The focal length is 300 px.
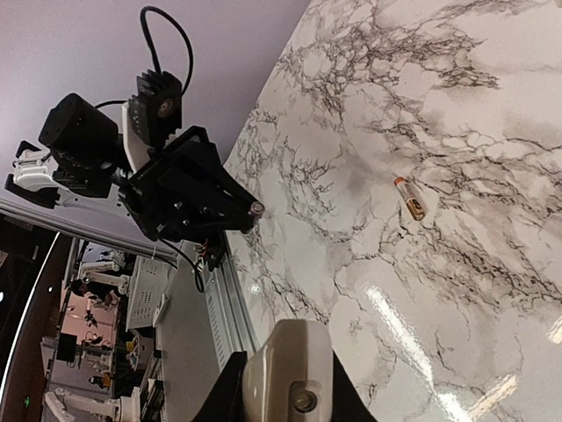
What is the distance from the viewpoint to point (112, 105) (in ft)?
2.063

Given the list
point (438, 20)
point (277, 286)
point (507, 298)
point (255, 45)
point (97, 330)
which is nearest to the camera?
point (507, 298)

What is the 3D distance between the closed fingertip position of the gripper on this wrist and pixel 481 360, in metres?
0.147

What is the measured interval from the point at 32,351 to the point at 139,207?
4.945 meters

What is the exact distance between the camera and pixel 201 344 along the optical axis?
543mm

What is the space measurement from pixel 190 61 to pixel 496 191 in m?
0.653

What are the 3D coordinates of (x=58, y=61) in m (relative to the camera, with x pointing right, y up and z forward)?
(-0.516, 0.353, 0.537)

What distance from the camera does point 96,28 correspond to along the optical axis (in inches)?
20.98

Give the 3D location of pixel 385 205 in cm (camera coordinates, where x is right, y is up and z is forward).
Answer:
(10.1, 0.3, 26.3)

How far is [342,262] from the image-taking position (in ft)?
0.953

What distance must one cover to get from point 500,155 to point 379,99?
16.3cm

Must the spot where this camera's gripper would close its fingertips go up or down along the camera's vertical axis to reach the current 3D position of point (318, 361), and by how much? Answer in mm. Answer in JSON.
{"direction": "up", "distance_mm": 17}

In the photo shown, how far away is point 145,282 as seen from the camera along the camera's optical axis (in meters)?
0.892

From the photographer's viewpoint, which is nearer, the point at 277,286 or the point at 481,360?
the point at 481,360

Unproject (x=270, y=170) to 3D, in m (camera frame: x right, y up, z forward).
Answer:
(-0.007, 0.062, 0.499)

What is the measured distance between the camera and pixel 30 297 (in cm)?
350.8

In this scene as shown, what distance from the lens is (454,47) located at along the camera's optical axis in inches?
8.85

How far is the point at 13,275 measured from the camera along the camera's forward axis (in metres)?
3.472

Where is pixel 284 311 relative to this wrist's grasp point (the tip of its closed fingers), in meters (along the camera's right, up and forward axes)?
(0.011, -0.071, 0.254)

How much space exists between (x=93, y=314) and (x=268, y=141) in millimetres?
3703

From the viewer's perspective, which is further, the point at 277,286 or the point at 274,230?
the point at 274,230

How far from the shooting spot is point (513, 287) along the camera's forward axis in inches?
5.63

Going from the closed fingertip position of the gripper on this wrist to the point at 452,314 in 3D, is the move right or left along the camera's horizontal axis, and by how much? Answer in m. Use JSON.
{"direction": "right", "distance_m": 0.121}

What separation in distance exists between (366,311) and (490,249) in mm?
119

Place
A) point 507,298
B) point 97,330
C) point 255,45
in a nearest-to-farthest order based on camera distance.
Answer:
point 507,298 < point 255,45 < point 97,330

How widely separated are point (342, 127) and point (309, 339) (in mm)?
327
